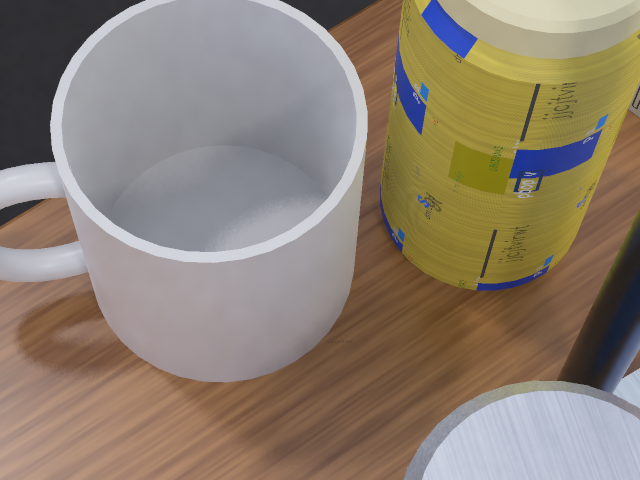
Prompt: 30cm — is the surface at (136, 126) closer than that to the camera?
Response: no

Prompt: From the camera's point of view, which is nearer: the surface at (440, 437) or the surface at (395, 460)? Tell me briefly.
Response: The surface at (440, 437).

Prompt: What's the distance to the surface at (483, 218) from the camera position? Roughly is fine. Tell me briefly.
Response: Roughly 42cm.

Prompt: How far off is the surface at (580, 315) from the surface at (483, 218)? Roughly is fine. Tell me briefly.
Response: 7cm

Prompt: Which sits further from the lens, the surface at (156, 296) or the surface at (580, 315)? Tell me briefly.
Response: The more distant is the surface at (580, 315).

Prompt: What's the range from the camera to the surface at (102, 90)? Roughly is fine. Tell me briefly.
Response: Roughly 43cm from the viewpoint.

